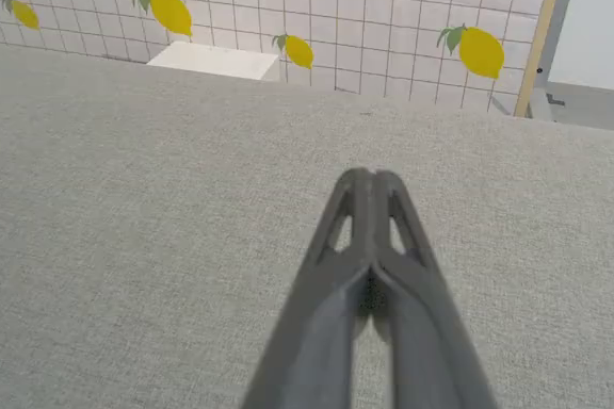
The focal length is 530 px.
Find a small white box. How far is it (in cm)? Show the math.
Position in the image: (262, 61)
Opposite edges: (161, 52), (282, 69)
Size in the image = sqrt((282 - 161)^2 + (69 - 52)^2) = 122 px
True size: about 23.8 cm
Distance from the camera = focal length * true size / size in the image = 530 * 23.8 / 122 = 103.4 cm
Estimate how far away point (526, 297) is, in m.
0.276
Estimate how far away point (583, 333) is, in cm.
25.8
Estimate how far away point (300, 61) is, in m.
1.022
